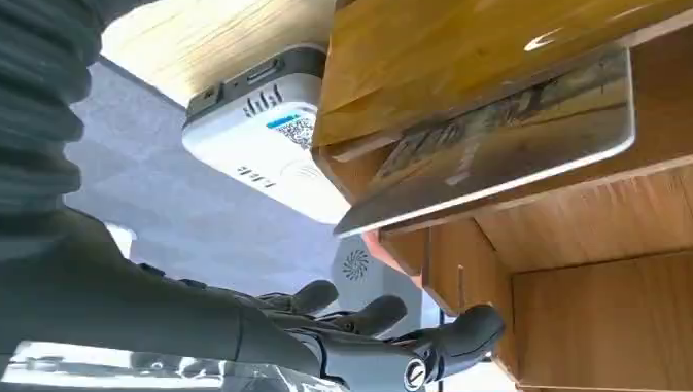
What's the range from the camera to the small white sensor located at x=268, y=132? Around 19.9 cm
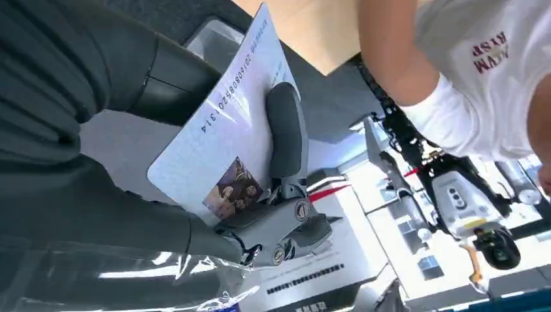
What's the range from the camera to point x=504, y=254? Around 169.7 cm
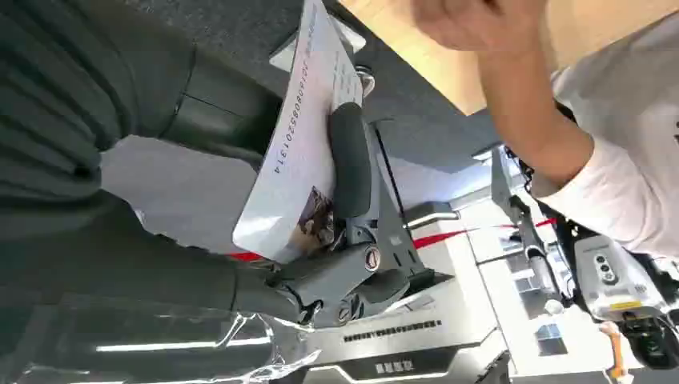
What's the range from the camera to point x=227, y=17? Around 122.6 cm
